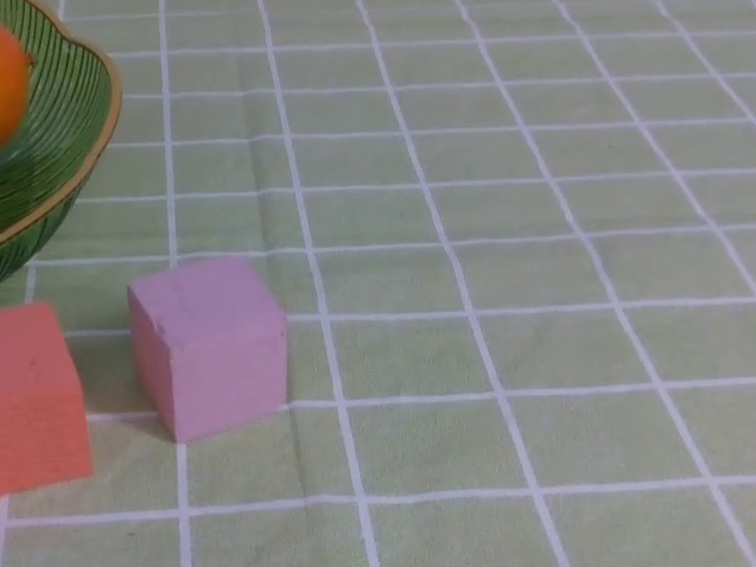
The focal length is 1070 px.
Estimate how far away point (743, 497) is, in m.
0.293
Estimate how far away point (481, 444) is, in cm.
30.7
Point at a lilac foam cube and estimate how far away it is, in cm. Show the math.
Pixel: (205, 311)
Opposite edges: (185, 264), (239, 425)
Size in the image = √((239 - 185)² + (425 - 264)²) = 170 px
Actual size ≈ 4.8 cm
Distance = focal length × actual size / size in the image = 1070 × 4.8 / 170 = 30.2 cm
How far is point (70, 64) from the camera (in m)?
0.400
